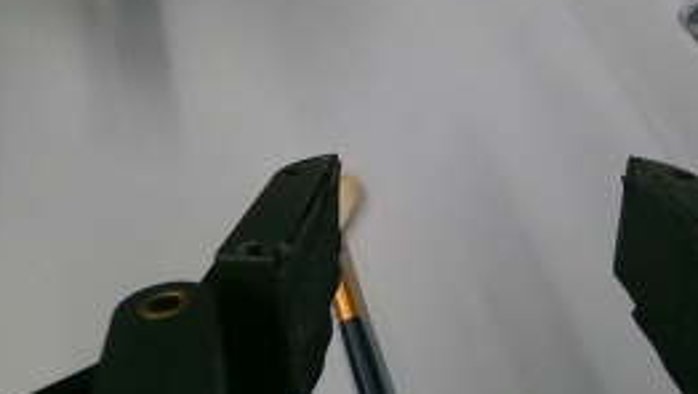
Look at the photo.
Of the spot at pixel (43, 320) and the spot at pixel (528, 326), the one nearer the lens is the spot at pixel (528, 326).
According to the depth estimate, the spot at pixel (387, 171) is 8 in from the camera.
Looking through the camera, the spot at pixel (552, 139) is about 8 in away.
